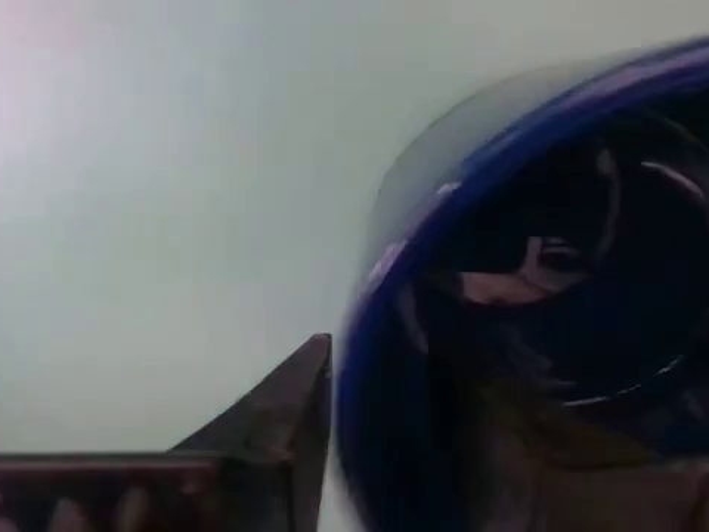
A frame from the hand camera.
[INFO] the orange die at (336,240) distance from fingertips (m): no orange die visible
[INFO] dark blue mug pixel: (570,297)
